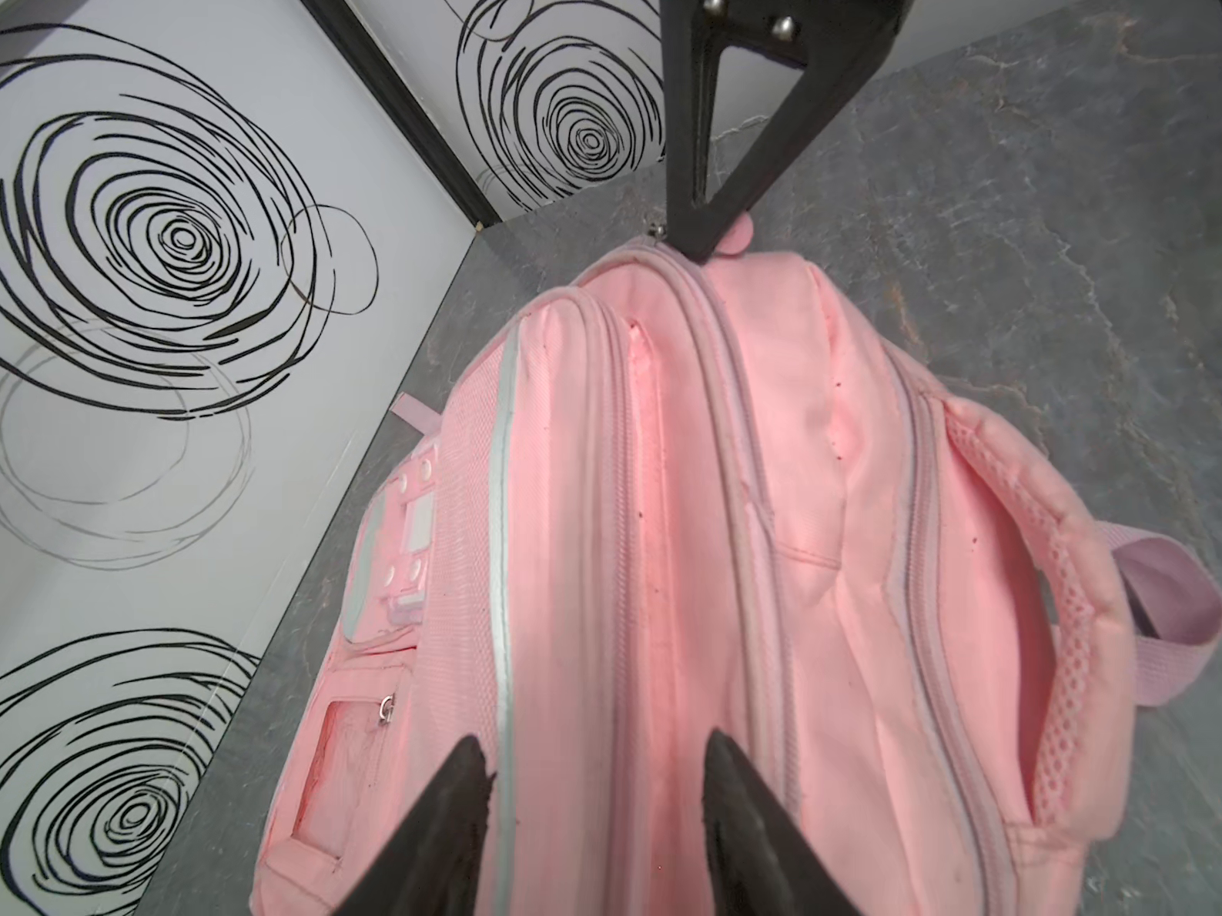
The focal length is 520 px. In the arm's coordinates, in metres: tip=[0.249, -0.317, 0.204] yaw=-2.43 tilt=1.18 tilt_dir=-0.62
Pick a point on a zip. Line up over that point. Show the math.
Zip: at (922, 516)
Where the gripper would land: (656, 780)
Offset right in the picture ≈ 0.075 m
Offset up in the picture ≈ 0.069 m
Picture right, in the arm's axes = (cos(yaw), sin(yaw)) = (cos(-2.43), sin(-2.43)) = (-0.757, -0.653)
Picture up, in the arm's axes = (-sin(yaw), cos(yaw)) = (0.653, -0.757)
Move = offset right × picture right + offset up × picture up = 0.075 × (-0.757, -0.653) + 0.069 × (0.653, -0.757) = (-0.012, -0.101) m
New position = tip + move = (0.249, -0.317) + (-0.012, -0.101) = (0.237, -0.418) m
Distance to move = √((-0.012)² + (-0.101)²) = 0.102 m
Lined up before the move (within 0.02 m)? 0.102 ≥ 0.02, so no
